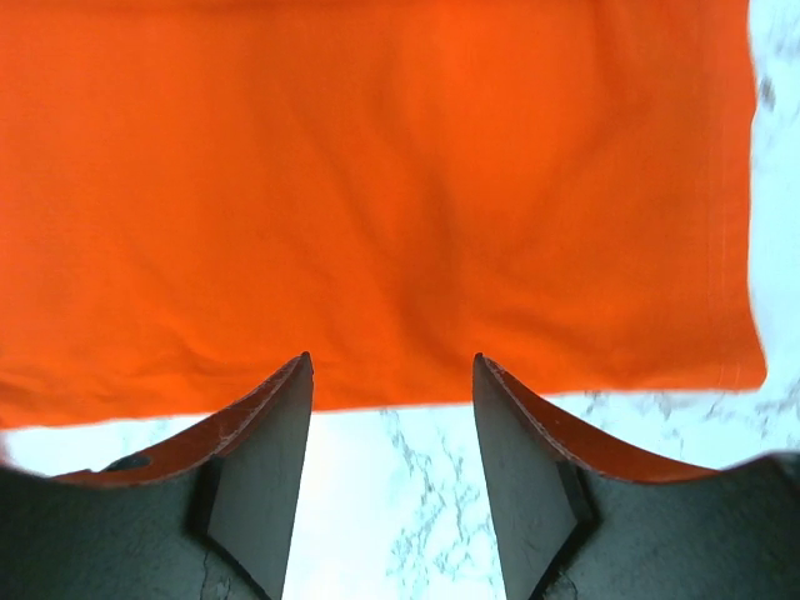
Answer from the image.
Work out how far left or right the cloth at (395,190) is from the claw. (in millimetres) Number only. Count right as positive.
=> +2
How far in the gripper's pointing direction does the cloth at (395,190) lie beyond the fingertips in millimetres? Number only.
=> 102
